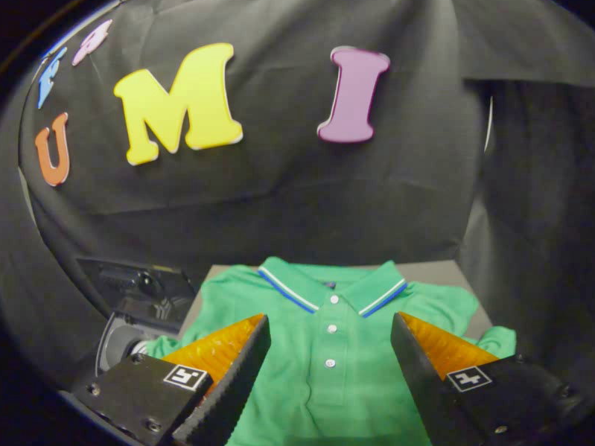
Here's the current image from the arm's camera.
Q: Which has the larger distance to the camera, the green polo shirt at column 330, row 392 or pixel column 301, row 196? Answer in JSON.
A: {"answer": "pixel column 301, row 196"}
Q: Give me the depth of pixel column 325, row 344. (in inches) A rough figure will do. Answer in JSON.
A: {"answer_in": 7}
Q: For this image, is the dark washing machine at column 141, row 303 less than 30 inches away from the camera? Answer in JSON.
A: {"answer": true}
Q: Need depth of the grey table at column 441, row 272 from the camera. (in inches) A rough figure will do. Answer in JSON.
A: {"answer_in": 10}
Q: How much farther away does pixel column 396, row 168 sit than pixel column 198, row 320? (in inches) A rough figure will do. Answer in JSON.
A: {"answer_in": 13}
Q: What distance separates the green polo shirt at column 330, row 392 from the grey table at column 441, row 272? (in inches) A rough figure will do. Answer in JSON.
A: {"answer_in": 9}
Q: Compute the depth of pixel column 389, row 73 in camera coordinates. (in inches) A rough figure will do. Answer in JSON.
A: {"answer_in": 17}
